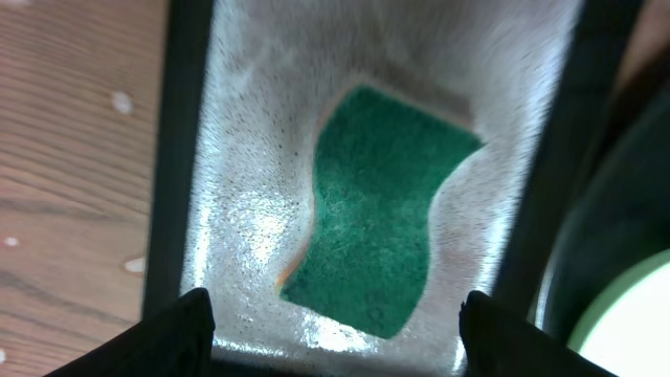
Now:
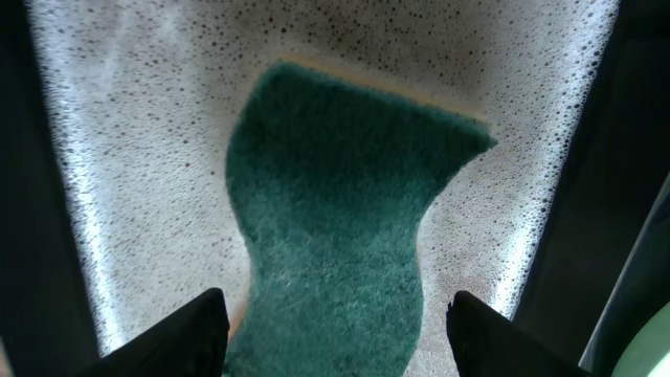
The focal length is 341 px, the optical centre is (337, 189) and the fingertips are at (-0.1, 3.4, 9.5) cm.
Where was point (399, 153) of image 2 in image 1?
[426, 146]
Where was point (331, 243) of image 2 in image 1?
[378, 200]
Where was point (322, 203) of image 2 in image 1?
[376, 173]
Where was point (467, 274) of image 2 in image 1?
[461, 250]
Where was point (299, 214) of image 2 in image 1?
[360, 179]
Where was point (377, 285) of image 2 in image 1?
[401, 239]
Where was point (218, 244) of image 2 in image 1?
[288, 206]
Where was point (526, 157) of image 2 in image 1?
[504, 167]
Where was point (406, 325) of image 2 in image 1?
[418, 273]
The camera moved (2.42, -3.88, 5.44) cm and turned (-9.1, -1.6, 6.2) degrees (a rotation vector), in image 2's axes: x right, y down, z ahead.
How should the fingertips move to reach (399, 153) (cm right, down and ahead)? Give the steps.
Match in image 1: (426, 146)
Lens distortion: small
Corrected for the turn = (426, 146) rotated by (9.1, 1.6, -6.2) degrees = (431, 78)
Disparity in y = 78 - 153 = -75 px
Pixels from centre = 78 - 189 = -111 px
Depth = (focal length × move down - pixels from centre × move ahead) / disparity = (341 × (-3.88) - (-111) × 5.44) / (-75) = (-1323.08 - (-603.84)) / (-75) = -719.24 / (-75) = 9.6 cm
Right of the camera = (x - centre x) × depth / focal length = (399 - 337) × 9.6 / 341 = 1.7 cm
Down from the camera = (y - centre y) × depth / focal length = (153 - 189) × 9.6 / 341 = -1.0 cm
Offset = (right, down, depth) - fingertips = (1.7, -1.0, 9.6) - (-0.1, 3.4, 9.5) = (1.8, -4.4, 0.1) cm
Between the fingers? no
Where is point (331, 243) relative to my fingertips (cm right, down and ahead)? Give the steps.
Match in image 1: (378, 200)
Lens distortion: small
Corrected for the turn = (378, 200) rotated by (9.1, 1.6, -6.2) degrees = (386, 141)
Disparity in y = 141 - 243 = -102 px
Pixels from centre = 141 - 189 = -48 px
Depth = (focal length × move down - pixels from centre × move ahead) / disparity = (341 × (-3.88) - (-48) × 5.44) / (-102) = (-1323.08 - (-261.12)) / (-102) = -1061.96 / (-102) = 10.4 cm
Right of the camera = (x - centre x) × depth / focal length = (331 - 337) × 10.4 / 341 = -0.2 cm
Down from the camera = (y - centre y) × depth / focal length = (243 - 189) × 10.4 / 341 = 1.6 cm
Offset = (right, down, depth) - fingertips = (-0.2, 1.6, 10.4) - (-0.1, 3.4, 9.5) = (-0.1, -1.8, 0.9) cm
Between the fingers? no
